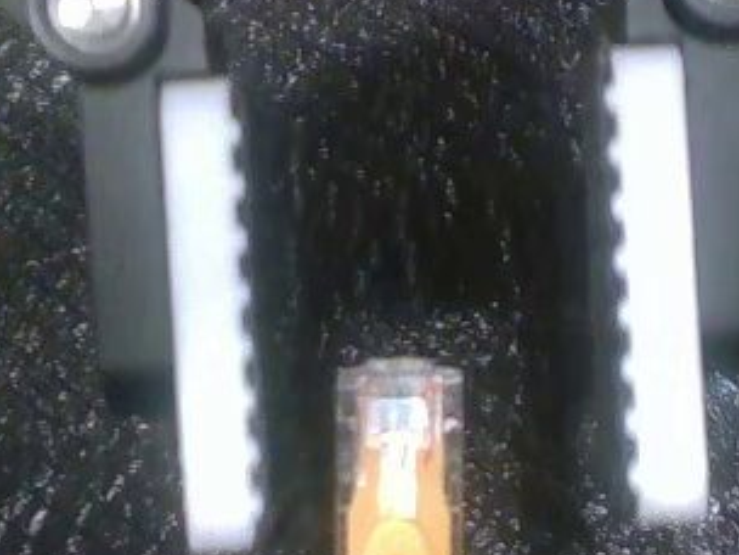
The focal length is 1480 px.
depth from camera for the surface at (280,366)
(in inches) Format: JSON
=> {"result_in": 15.2}
Not the pixel distance, the real one: how far is the surface at (61,210) from the surface at (436,25), in inches? Format: JSON
=> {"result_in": 4.6}
Estimate the camera's range to the surface at (465,283). (in inches) Format: JSON
=> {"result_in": 15.3}
what depth is the surface at (412,188) at
(in inches) Format: JSON
=> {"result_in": 15.8}
How far from the camera would you say the surface at (52,390) is, in inches? Format: JSON
=> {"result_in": 15.5}
Distance from the surface at (83,463) to the surface at (465,283), in inches? Format: JSON
=> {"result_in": 4.3}
